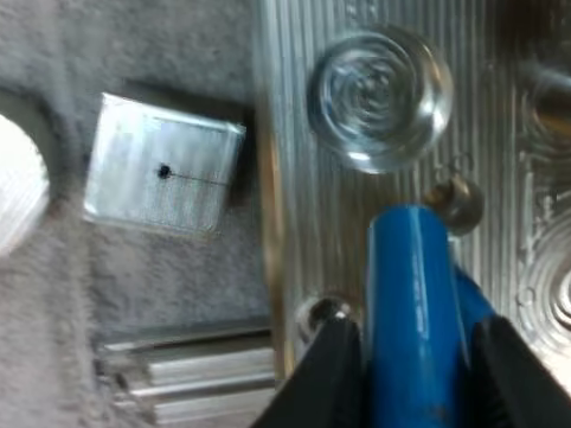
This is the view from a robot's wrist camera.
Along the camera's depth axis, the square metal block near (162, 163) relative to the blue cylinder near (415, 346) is farther.
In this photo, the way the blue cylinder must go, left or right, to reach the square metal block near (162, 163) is left.
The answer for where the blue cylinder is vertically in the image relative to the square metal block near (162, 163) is down.
